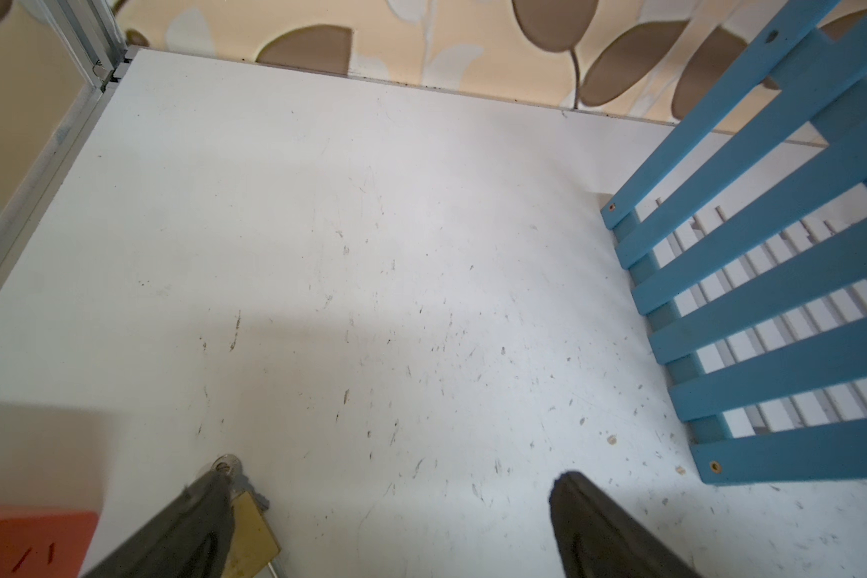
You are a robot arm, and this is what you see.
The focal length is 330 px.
**Question:** Is the orange block less than 6 cm from where the fingers end? Reply YES or NO.
**Answer:** NO.

